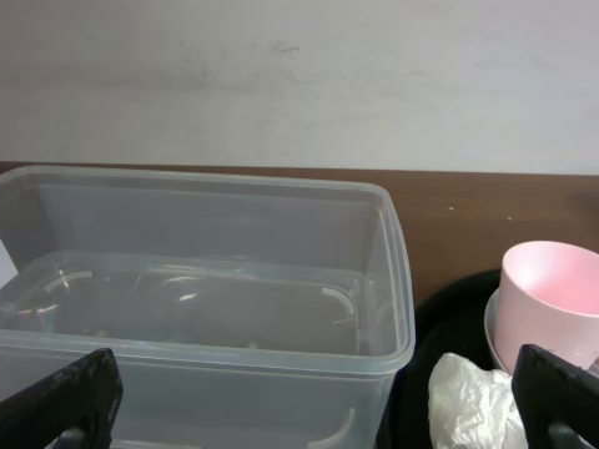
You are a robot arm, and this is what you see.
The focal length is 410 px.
I want to know how far the spot at pixel (598, 49) is from the camera. -> roughly 52.3 centimetres
For the tub near (171, 287) and the spot at pixel (398, 351), which is farther from the camera? -> the tub near (171, 287)
Which of these is closer to the viewer: the spot at pixel (112, 85) or the spot at pixel (26, 276)? -> the spot at pixel (26, 276)
What's the camera's distance to the spot at pixel (110, 282)? -> roughly 38.1 centimetres
How much distance separates the camera from the spot at pixel (550, 243)? -> roughly 27.3 centimetres
how far away is the spot at pixel (414, 384) from the camera in this shot -> roughly 28.2 centimetres
Judging from the image, how far is the spot at pixel (26, 276) from the tub near (171, 287)? -> roughly 12.5 centimetres
